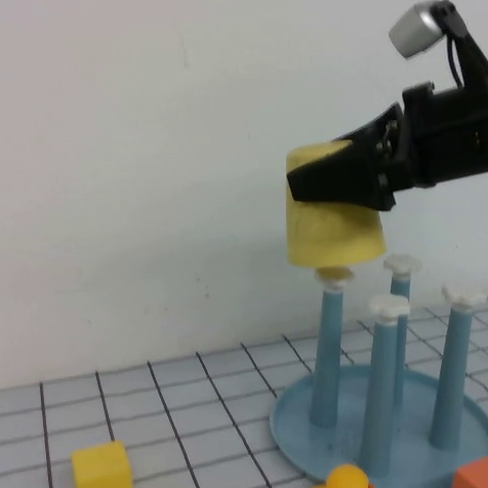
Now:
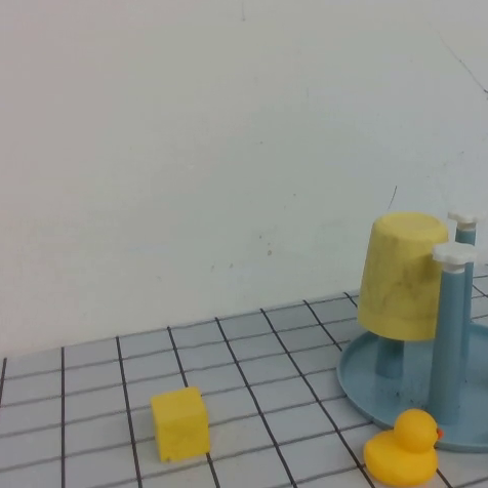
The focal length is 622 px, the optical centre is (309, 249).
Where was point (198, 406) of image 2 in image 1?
[122, 463]
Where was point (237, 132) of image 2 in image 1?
[175, 174]
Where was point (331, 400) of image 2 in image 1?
[264, 452]
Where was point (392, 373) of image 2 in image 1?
[326, 422]
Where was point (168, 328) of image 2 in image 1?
[96, 374]
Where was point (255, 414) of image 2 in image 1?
[184, 468]
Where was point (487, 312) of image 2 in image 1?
[422, 357]
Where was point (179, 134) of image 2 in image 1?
[115, 175]
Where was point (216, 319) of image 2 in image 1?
[149, 363]
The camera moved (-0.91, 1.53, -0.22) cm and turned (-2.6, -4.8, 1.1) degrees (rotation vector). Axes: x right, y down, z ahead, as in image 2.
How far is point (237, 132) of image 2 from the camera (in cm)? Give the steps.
Match in image 1: (175, 174)
Lens distortion: small
With the camera's turn undone = (175, 174) rotated by (2.6, 4.8, -1.1) degrees = (226, 149)
Shift in y = 149 − 132 = 17 px
Pixels from centre = 149 − 249 = -100 px
Depth = (focal length × move down − pixels from centre × move ahead) ÷ shift = (622 × 1.53 − (-100) × (-0.22)) ÷ 17 = (951.66 − 22) ÷ 17 = 929.66 ÷ 17 = 54.7 cm
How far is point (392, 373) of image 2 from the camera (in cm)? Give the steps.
Match in image 1: (326, 422)
Lens distortion: small
With the camera's turn undone = (326, 422) rotated by (2.6, 4.8, -1.1) degrees = (381, 392)
Shift in y = 392 − 373 = 19 px
Pixels from centre = 392 − 249 = 143 px
Depth = (focal length × move down − pixels from centre × move ahead) ÷ shift = (622 × 1.53 − 143 × (-0.22)) ÷ 19 = (951.66 − (-31.46)) ÷ 19 = 983.12 ÷ 19 = 51.7 cm
